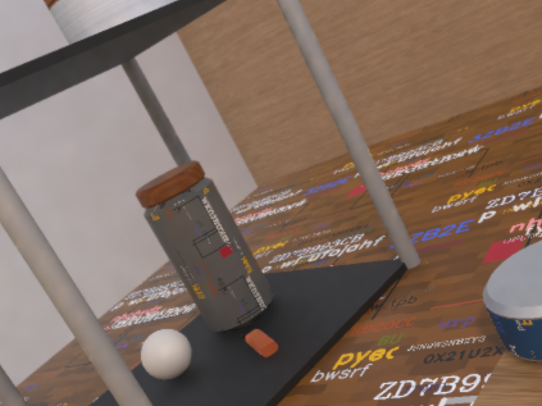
[INFO] range the plug near (260, 342) to the spot at (231, 392): 4.8 centimeters
[INFO] camera range to the plug near (260, 342): 51.5 centimeters
[INFO] measured depth of the spot at (381, 302): 51.4 centimeters
[INFO] more remote of the ball near (165, 354) and the spot at (16, 83): The ball near (165, 354)
